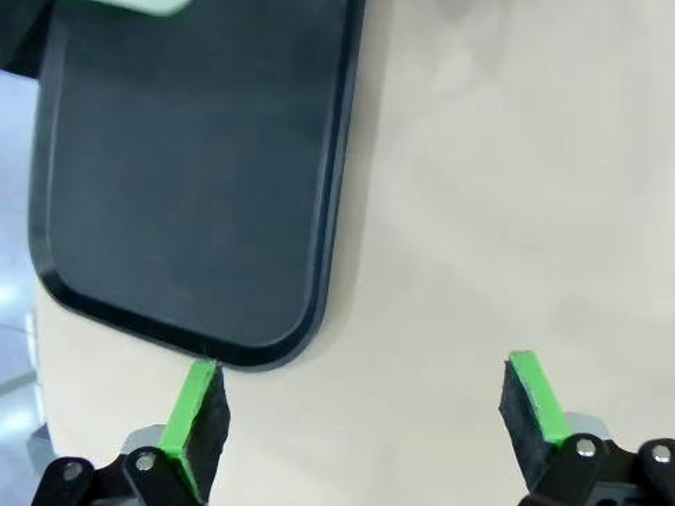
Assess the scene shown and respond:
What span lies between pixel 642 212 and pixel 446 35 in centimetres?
14.5

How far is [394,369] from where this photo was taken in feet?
0.96

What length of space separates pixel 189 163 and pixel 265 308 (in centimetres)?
10.5

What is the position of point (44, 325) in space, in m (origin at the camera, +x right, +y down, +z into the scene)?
(-0.262, 0.067, 0.392)

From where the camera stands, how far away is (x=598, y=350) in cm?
25.2

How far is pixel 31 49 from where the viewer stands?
0.40 metres

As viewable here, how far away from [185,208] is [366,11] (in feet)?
0.55

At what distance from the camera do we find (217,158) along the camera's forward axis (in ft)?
0.99

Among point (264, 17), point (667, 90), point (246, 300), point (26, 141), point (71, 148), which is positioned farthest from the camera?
point (26, 141)

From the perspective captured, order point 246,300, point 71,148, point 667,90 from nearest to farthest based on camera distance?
point 667,90, point 246,300, point 71,148

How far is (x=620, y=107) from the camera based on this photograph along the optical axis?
22.8 centimetres

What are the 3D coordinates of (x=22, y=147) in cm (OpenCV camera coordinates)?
(-115.7, -37.0, 155.1)

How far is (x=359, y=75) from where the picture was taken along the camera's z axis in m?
0.27

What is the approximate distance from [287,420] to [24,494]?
2511 millimetres

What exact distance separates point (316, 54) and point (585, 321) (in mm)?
215

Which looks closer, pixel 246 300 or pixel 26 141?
pixel 246 300

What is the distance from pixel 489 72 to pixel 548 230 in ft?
0.30

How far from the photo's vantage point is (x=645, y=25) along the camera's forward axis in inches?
8.47

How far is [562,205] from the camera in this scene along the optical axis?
0.810 ft

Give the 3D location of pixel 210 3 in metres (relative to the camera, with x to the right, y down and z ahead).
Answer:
(-0.084, -0.160, 0.290)

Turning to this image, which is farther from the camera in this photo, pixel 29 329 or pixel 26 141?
pixel 29 329

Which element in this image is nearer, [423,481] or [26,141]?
[423,481]

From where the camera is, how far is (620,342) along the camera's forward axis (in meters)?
0.25
